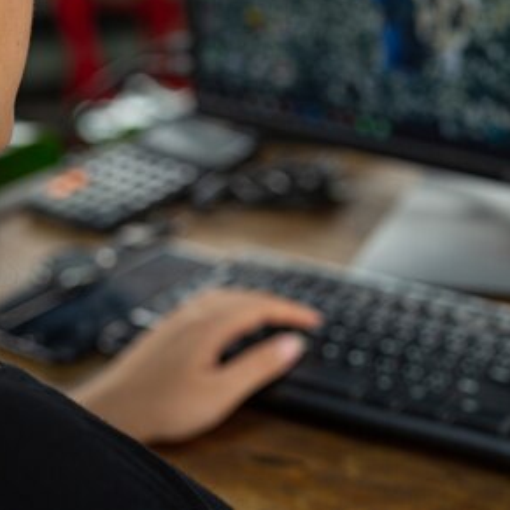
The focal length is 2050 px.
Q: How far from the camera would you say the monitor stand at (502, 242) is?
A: 1.40 m
